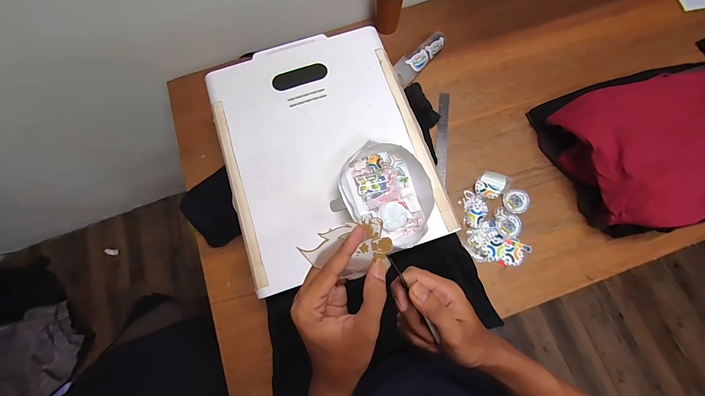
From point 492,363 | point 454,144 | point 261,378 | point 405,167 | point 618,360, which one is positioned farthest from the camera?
point 618,360

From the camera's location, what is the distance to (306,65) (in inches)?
26.66

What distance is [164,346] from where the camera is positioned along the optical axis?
4.297 ft

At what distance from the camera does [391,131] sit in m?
0.631

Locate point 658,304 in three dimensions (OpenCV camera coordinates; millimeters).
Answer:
(1415, 493, 1406)

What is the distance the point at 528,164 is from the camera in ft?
2.557

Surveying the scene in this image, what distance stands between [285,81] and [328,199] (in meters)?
0.285

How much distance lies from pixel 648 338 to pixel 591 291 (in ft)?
0.995

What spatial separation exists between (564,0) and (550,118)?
1.553ft

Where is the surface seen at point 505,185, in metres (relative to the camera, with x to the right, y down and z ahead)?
(0.379, -0.031, 0.756)

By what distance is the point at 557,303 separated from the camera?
4.614 ft

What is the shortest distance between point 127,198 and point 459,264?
170.2 cm

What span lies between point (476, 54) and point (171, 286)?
65.88 inches

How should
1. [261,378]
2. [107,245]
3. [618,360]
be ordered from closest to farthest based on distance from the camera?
[261,378]
[618,360]
[107,245]

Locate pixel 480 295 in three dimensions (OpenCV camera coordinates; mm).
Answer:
(288, 218, 682)

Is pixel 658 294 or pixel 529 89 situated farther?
pixel 658 294

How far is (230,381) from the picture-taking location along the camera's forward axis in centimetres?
64.9

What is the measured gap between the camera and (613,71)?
2.718 ft

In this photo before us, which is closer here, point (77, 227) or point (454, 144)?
point (454, 144)

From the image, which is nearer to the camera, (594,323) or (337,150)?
(337,150)

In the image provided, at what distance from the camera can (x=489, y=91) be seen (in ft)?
2.767

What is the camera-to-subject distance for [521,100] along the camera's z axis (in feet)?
2.699

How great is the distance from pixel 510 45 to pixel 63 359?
2252mm
